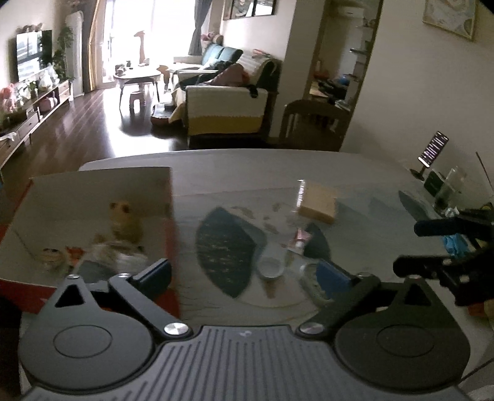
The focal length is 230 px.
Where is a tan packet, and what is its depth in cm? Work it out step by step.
Pixel: (317, 202)
Edges: (297, 196), (336, 207)
Size in pixels = √((336 − 297)² + (207 − 196)²) = 41 px
True size ≈ 8.7 cm
Depth = focal length × true size ÷ size in pixels = 230 × 8.7 ÷ 41 = 48.8 cm
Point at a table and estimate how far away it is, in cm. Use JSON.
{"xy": [247, 173], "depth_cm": 55.5}
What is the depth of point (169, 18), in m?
3.05
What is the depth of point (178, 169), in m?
0.53
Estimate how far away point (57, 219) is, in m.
0.34
